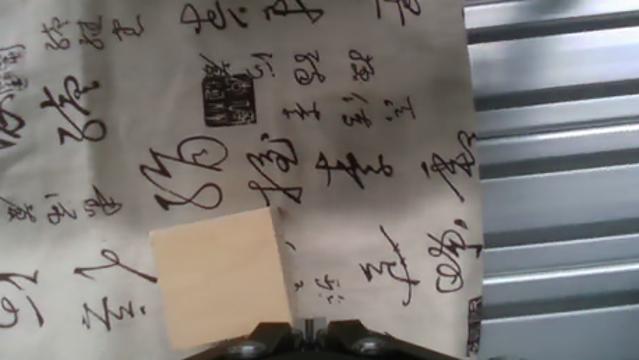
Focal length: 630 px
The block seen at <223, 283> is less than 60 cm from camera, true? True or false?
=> true
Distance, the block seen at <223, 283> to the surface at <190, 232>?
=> 3.0 cm
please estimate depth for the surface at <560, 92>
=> 36.7 cm
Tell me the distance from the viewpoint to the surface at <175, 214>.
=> 36.9 cm
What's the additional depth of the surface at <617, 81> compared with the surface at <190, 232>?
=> 5.2 cm
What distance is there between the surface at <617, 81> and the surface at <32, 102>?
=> 34.1 cm
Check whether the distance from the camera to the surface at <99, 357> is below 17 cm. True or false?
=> false
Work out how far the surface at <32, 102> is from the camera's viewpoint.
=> 36.9 cm
